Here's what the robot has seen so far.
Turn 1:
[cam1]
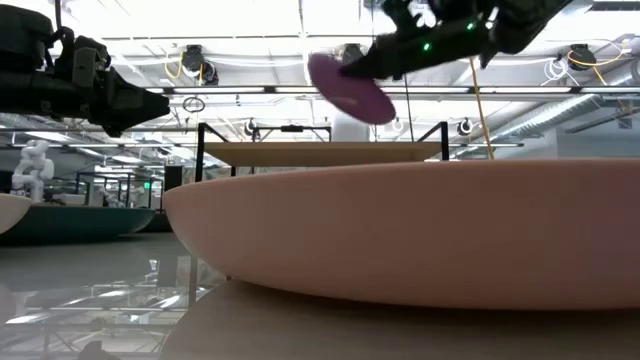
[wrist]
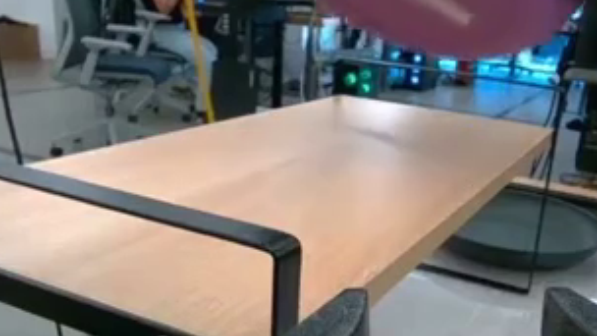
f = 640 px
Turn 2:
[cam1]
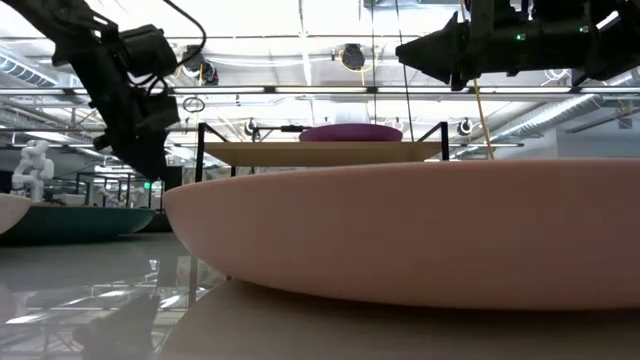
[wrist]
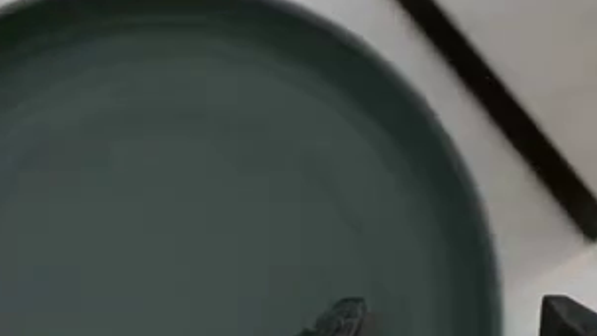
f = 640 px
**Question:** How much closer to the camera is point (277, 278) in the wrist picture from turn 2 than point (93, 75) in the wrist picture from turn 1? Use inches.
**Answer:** 137.7 in

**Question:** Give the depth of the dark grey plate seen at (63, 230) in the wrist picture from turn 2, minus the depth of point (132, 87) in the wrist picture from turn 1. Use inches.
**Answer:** -139.9 in

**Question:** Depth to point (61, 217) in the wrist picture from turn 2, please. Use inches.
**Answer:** approximately 8.4 in

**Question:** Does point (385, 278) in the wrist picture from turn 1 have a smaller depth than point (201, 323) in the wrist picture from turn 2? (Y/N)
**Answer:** N

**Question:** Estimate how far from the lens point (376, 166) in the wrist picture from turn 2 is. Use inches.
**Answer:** approximately 8.0 in

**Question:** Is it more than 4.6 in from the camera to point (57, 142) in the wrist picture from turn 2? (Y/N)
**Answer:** Y

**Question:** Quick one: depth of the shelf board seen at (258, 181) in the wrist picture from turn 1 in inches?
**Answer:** approximately 13.2 in

